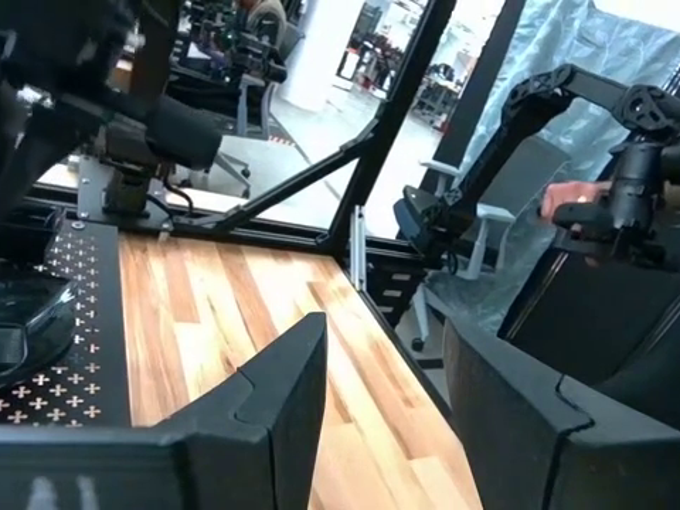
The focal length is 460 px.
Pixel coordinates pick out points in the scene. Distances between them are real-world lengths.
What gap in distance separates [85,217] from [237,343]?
11.14 inches

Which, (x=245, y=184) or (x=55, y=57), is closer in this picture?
(x=55, y=57)

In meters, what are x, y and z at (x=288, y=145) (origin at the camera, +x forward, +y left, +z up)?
(4.032, 0.448, 0.958)

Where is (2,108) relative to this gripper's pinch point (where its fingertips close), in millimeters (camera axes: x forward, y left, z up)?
(127, 185, 94)

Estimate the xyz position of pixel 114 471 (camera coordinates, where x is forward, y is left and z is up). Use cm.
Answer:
(3.5, 1.7, -1.7)

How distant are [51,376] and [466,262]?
2.125 metres

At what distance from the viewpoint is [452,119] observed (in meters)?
2.763

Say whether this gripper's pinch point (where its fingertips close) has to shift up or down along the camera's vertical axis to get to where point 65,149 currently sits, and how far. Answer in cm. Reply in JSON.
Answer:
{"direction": "up", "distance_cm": 7.9}

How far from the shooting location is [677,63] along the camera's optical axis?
196.6cm

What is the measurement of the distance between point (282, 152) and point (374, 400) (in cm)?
344.7

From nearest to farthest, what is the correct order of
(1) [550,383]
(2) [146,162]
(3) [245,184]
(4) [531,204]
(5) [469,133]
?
1. (1) [550,383]
2. (2) [146,162]
3. (4) [531,204]
4. (5) [469,133]
5. (3) [245,184]

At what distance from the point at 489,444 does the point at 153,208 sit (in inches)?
28.05

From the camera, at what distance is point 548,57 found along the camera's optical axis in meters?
2.354

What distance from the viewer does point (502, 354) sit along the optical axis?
8.2 cm

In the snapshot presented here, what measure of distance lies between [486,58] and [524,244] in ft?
3.577

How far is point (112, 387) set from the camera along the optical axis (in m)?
0.261

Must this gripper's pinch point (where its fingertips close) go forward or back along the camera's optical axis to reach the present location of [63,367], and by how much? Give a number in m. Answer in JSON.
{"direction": "forward", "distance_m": 0.151}

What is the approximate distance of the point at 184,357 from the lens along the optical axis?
51.1cm

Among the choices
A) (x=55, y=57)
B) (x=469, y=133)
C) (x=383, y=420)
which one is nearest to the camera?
(x=55, y=57)

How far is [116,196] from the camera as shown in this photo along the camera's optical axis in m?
0.659

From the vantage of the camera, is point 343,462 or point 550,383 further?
point 343,462

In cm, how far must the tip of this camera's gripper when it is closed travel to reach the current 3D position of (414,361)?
59.1

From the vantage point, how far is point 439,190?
8.856 ft

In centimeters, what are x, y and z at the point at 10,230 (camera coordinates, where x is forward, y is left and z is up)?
(29.0, 20.6, 1.5)

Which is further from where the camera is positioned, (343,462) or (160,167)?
(160,167)

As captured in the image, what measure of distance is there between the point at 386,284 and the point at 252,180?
2342mm

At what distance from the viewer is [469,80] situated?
2674 mm
